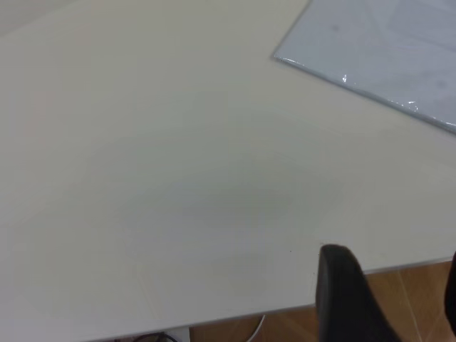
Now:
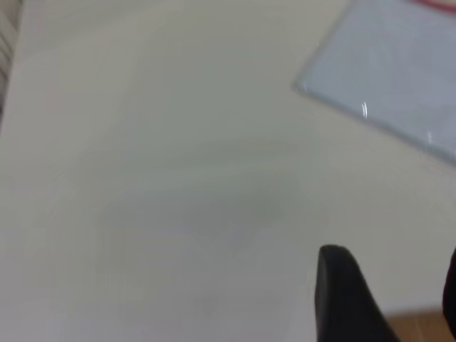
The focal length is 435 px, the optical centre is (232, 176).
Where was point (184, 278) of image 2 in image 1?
[166, 245]
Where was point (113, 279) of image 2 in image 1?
[94, 249]
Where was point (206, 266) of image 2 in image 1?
[188, 232]
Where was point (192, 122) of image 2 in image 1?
[169, 88]
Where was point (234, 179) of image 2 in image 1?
[215, 144]
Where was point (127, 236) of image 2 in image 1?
[106, 206]
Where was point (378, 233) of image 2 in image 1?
[360, 191]
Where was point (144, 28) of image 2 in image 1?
out of view
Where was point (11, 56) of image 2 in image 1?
out of view
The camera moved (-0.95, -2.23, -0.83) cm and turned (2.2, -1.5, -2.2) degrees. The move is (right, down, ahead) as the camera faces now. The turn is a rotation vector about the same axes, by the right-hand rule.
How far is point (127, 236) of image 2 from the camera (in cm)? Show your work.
Match in image 1: (106, 206)
Lens distortion: small
Without the rotation = (106, 206) rotated by (-2.2, 1.5, 2.2) degrees = (117, 218)
Parallax in y = 218 - 236 = -18 px
Pixels from centre = 218 - 176 = 42 px
Depth = (focal length * move down - pixels from centre * move ahead) / parallax = (435 * (-2.23) - 42 * (-0.83)) / (-18) = (-970.05 - (-34.86)) / (-18) = -935.19 / (-18) = 52.0 cm
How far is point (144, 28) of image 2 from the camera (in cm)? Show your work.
Match in image 1: out of view, so can't triangulate
Depth by eye ≈ 66.4 cm
